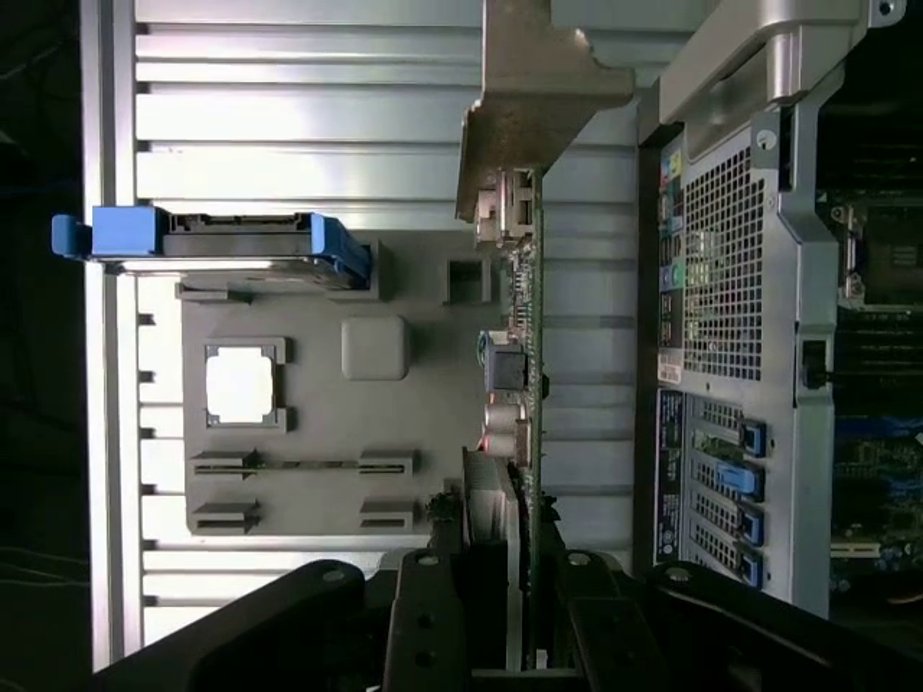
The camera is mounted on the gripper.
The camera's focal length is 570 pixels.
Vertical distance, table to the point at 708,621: 304 millimetres
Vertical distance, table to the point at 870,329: 16 millimetres
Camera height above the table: 396 millimetres
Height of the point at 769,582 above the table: 151 millimetres
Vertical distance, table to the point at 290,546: 0 millimetres
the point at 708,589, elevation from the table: 299 millimetres
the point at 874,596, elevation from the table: 24 millimetres
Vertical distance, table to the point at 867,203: 17 millimetres
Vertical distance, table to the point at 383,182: 0 millimetres
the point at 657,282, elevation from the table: 16 millimetres
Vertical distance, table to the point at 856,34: 163 millimetres
